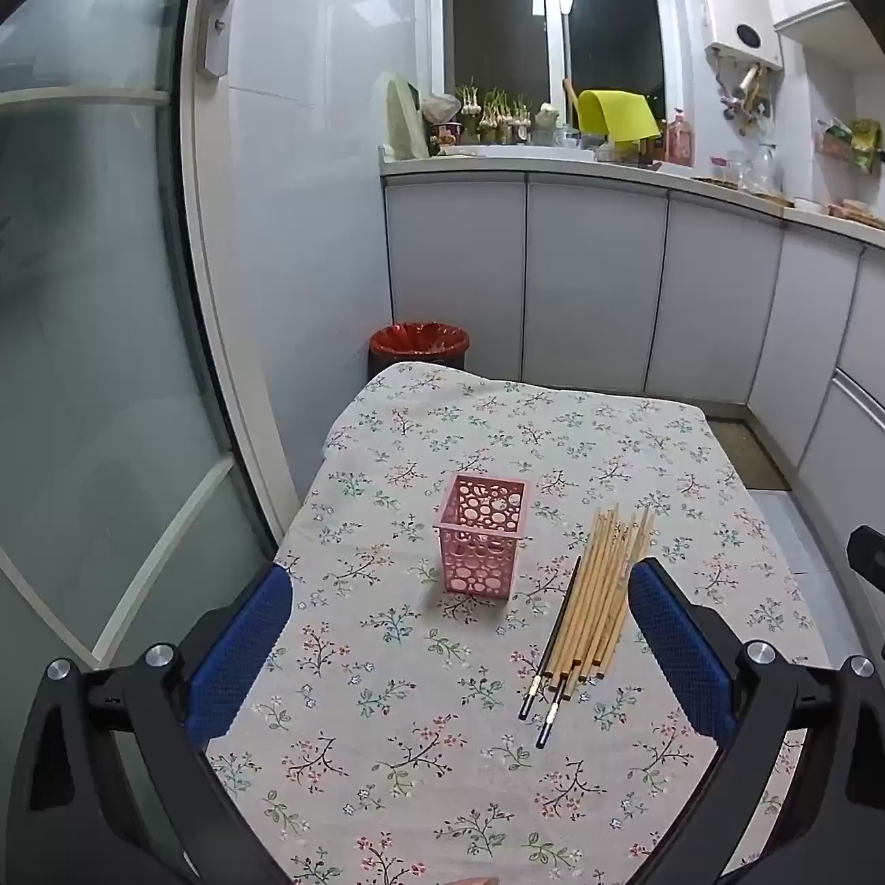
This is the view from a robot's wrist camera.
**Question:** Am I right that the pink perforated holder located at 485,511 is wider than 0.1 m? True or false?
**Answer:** False.

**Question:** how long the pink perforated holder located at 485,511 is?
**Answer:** 0.117 m.

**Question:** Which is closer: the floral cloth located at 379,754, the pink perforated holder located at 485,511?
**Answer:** The floral cloth.

